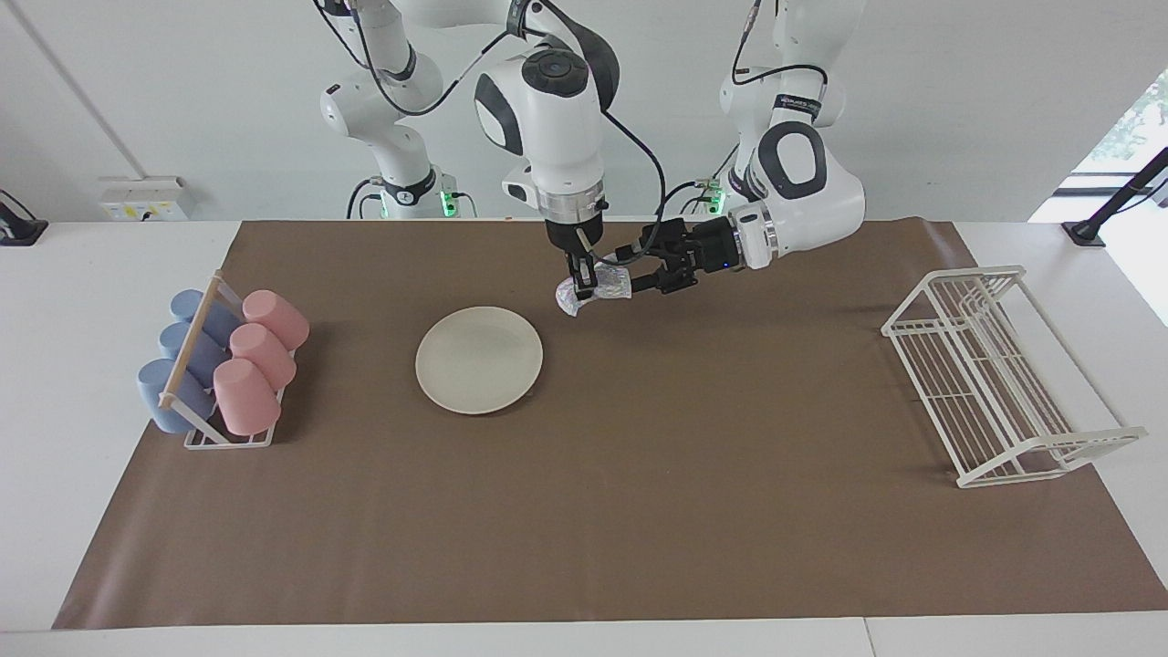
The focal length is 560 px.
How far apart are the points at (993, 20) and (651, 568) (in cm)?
174.5
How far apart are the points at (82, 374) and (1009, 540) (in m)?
1.571
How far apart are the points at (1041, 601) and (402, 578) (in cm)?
92.9
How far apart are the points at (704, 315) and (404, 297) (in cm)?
59.6
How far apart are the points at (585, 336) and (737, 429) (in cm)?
32.4
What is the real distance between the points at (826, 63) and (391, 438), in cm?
89.4
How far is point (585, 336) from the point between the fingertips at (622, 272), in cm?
25.7
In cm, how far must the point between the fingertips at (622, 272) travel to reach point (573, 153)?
27.2
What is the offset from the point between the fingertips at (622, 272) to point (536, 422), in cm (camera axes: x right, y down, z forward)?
-14.1, 24.5, 12.5
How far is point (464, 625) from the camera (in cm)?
77.7
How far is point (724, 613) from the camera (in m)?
0.788
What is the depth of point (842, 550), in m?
0.843
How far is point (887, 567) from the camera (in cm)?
83.3
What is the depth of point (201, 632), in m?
0.766
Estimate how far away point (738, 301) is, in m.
1.125
